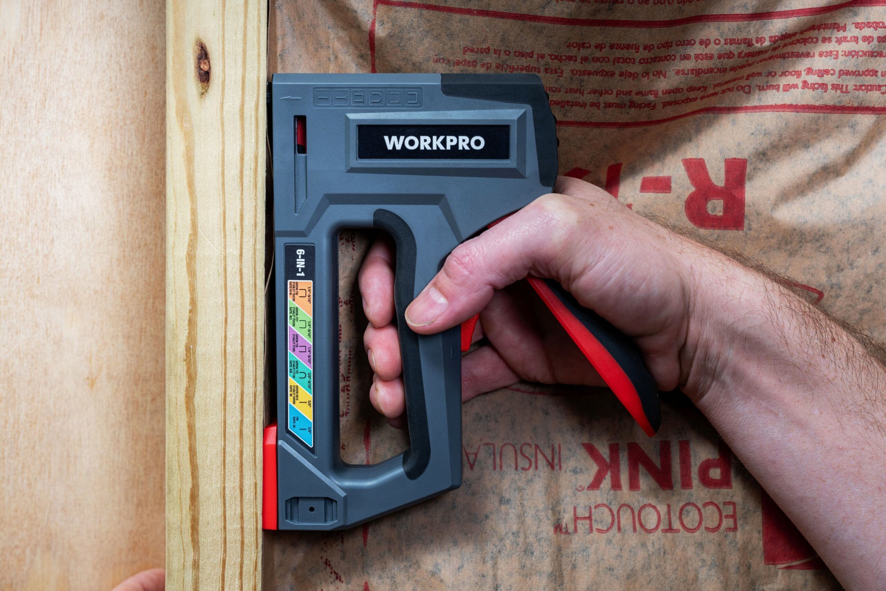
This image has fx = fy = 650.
1. How much distance separates the camera from pixel [375, 36]?
Pixel [375, 36] is at a depth of 26.1 centimetres.
2. Camera-to-black rubber handle grip at [407, 342] range?
The black rubber handle grip at [407, 342] has a depth from the camera of 24.4 centimetres.
3. Work out how far the colored staple size chart is from the camera's viewpoint.
The image puts the colored staple size chart at a depth of 24.2 centimetres.
4. How far from the camera would you say pixel [417, 289] is?
The camera's distance to pixel [417, 289] comes out to 24.1 centimetres.
